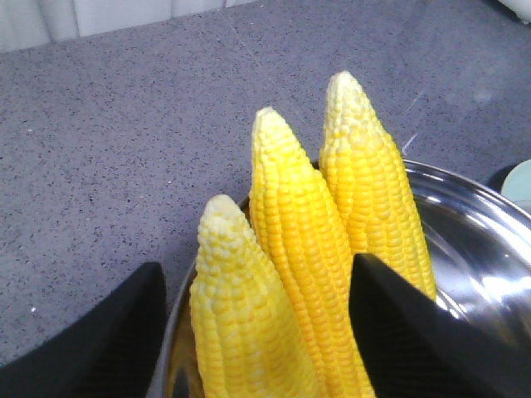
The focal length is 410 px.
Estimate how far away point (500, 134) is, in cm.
48.7
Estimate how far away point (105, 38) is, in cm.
44.8
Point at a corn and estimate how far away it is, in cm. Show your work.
Position in the image: (253, 354)
Opposite edges: (191, 315), (284, 292)
Size in pixels = sqrt((284 - 191)**2 + (315 - 292)**2) = 96 px
Physical size ~ 3.7 cm
Distance = focal length * physical size / size in pixels = 410 * 3.7 / 96 = 15.8 cm
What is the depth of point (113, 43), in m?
0.45
